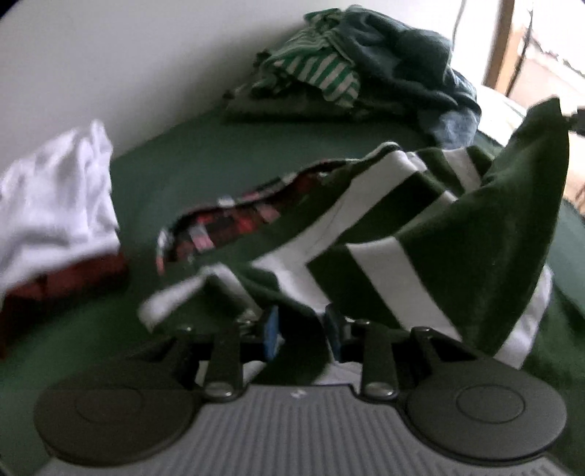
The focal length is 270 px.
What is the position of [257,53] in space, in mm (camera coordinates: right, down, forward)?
(-65, -280, 328)

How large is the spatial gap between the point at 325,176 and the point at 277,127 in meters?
0.136

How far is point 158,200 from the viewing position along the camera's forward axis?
25.1 centimetres

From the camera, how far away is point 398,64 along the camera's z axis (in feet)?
0.944

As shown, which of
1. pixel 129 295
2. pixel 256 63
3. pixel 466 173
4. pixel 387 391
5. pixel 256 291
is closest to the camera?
pixel 387 391

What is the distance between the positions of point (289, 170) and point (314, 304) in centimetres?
14.8

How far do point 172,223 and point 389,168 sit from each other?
176mm

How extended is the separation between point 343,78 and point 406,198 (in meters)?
0.186

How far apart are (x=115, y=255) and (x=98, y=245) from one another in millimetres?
20

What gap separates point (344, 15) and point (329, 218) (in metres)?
0.292

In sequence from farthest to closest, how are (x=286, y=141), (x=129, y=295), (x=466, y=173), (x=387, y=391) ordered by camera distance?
(x=286, y=141) > (x=466, y=173) > (x=129, y=295) > (x=387, y=391)

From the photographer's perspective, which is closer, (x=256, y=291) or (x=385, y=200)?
(x=256, y=291)

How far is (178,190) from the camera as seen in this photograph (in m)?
0.259

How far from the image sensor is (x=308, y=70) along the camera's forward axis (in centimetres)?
28.8

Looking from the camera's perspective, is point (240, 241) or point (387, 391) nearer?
point (387, 391)

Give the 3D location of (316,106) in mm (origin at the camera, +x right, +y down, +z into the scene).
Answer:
(18, -171, 310)

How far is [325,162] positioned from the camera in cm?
23.2

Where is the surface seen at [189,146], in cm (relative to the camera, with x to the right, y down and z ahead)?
(-14.1, -12.3, 30.7)

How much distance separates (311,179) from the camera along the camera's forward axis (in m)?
0.231

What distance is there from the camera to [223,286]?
0.164 meters

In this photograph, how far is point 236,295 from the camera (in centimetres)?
16.0

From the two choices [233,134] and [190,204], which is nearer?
[190,204]

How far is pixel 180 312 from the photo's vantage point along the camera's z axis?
0.150 meters
